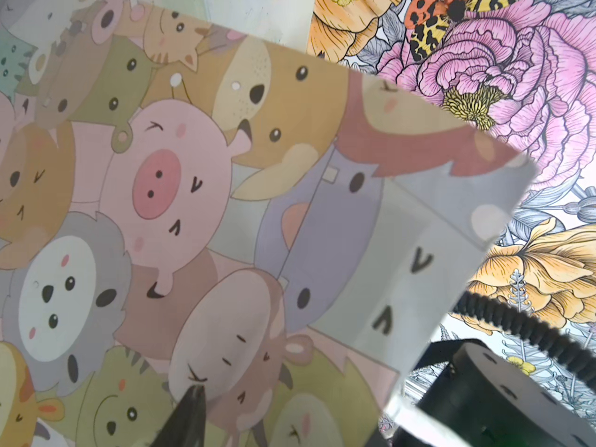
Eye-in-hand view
Operator: The spot at (105, 199) and the spot at (441, 131): which one is nearer to the camera?
Robot: Comparing how far the spot at (105, 199) and the spot at (441, 131) are from the camera, the nearer is the spot at (441, 131).
Operator: What's the camera depth reading for the cartoon-animal paper bag seen at (172, 196)?
Robot: The cartoon-animal paper bag seen at (172, 196) lies at roughly 4.1 inches from the camera.
Operator: Is the spot at (267, 407) or the spot at (130, 268) the nearer one?
Robot: Looking at the spot at (267, 407) and the spot at (130, 268), what sits nearer the lens is the spot at (267, 407).
Operator: So how far away from us is the spot at (550, 299) in this picture?
Robot: In this image, the depth of the spot at (550, 299) is roughly 25.7 inches.
